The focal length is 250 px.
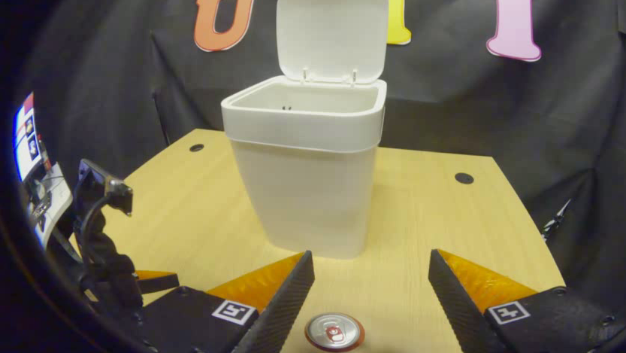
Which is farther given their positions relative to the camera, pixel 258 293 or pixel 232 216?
pixel 232 216

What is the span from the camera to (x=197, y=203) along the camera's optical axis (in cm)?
51.3

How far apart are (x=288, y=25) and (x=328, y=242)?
377 millimetres

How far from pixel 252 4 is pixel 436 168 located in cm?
77.8

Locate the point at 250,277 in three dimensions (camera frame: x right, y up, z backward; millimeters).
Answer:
(-36, -60, -118)

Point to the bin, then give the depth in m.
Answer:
(307, 173), 0.266 m

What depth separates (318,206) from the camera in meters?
0.293

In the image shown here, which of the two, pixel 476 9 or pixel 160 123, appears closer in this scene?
pixel 476 9

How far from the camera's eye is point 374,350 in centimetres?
22.2

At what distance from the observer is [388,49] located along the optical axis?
540 mm

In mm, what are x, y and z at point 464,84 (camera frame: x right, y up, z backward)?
(388, 279, -518)

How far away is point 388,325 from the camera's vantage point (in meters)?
0.251

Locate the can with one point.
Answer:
(335, 331)

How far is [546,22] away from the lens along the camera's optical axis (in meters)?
0.295

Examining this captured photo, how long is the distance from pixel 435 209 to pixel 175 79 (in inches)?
40.70

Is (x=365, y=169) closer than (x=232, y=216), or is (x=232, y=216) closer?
(x=365, y=169)

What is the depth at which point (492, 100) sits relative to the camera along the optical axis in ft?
1.668

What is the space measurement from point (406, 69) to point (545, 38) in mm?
437

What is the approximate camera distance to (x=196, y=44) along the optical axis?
700 millimetres
